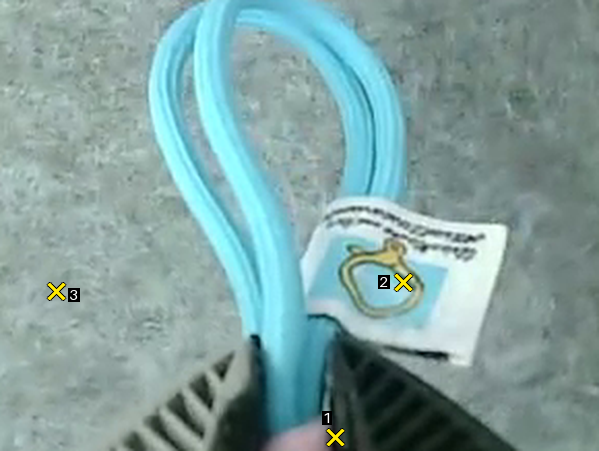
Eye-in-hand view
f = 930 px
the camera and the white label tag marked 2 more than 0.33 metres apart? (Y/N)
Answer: N
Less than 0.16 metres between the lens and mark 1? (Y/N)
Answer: Y
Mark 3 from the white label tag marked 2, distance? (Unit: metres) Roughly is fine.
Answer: roughly 0.11 metres
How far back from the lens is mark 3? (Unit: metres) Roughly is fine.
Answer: Approximately 0.22 metres.
